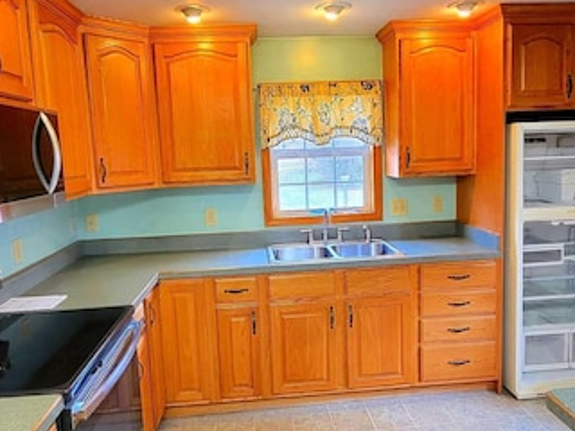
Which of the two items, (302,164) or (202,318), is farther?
(302,164)

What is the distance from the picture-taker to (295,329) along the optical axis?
277cm

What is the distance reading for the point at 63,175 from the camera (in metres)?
2.10

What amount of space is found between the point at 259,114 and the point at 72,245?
1441mm

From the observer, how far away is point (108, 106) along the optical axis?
2.58m

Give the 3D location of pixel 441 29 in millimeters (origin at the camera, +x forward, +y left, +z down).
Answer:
(2803, -932, -1131)

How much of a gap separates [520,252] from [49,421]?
8.05ft

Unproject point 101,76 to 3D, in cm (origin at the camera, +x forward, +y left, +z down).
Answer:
(254, 101, -76)

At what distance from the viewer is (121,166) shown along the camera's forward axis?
265 centimetres

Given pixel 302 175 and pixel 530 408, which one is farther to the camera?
pixel 302 175

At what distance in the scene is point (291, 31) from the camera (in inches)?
115

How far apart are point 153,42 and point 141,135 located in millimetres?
561

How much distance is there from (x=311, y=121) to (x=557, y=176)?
5.08 feet

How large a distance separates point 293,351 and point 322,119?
1471mm

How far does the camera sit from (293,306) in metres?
2.74

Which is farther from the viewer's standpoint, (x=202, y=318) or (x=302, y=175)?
(x=302, y=175)

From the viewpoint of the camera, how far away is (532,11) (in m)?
2.55

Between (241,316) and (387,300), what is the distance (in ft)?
2.81

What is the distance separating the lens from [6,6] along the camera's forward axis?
1741 millimetres

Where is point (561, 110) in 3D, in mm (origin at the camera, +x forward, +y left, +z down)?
(2746, -1624, -626)

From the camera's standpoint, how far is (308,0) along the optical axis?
2333 mm
